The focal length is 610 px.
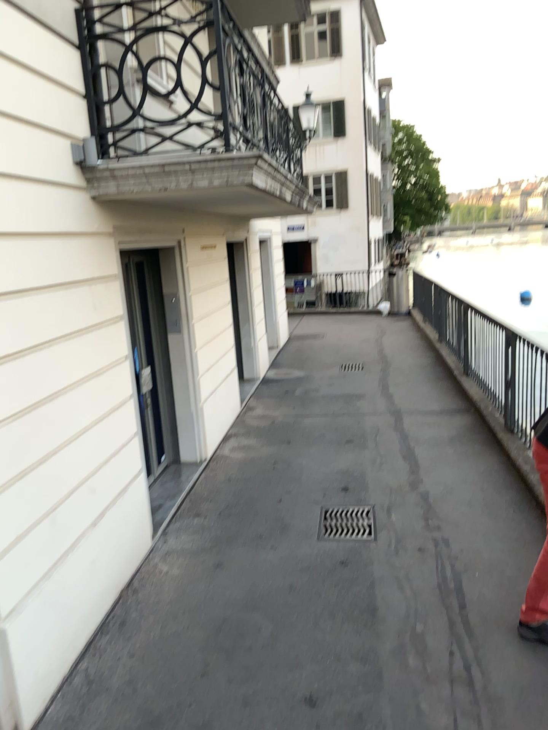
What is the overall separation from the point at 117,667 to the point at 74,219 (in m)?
2.42

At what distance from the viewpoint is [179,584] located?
386 cm

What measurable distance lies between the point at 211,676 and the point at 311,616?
685 mm

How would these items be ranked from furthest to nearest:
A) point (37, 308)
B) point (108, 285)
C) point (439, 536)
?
point (439, 536)
point (108, 285)
point (37, 308)

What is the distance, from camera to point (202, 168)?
3.65m

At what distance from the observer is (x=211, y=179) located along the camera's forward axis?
3686 mm

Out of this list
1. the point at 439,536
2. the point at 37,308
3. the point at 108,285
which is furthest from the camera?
the point at 439,536

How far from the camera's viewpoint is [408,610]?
11.3ft

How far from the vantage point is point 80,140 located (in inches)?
141

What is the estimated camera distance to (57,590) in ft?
10.1

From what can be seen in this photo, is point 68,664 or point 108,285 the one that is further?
point 108,285

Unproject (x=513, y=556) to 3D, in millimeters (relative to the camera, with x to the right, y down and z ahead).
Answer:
(1546, 1253, 3943)

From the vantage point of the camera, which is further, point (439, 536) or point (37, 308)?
point (439, 536)

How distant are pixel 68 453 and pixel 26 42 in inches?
82.5

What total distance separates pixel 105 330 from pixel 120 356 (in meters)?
0.26

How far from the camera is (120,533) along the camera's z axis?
3895 mm

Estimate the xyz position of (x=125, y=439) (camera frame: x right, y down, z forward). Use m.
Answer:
(-1.00, 0.51, 4.08)

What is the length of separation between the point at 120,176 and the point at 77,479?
1764 millimetres

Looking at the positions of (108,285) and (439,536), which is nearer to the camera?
(108,285)

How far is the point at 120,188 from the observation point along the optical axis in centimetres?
364

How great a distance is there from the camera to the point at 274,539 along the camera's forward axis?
4.37 m

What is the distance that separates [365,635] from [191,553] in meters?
1.46

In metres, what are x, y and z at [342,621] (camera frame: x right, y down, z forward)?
(0.37, 1.44, 3.38)
